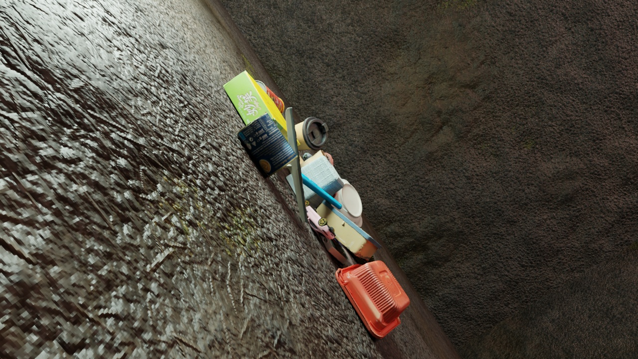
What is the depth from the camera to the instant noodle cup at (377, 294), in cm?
98.9
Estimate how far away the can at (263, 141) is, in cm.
92.0
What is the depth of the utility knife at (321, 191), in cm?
108.0
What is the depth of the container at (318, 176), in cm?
114.4
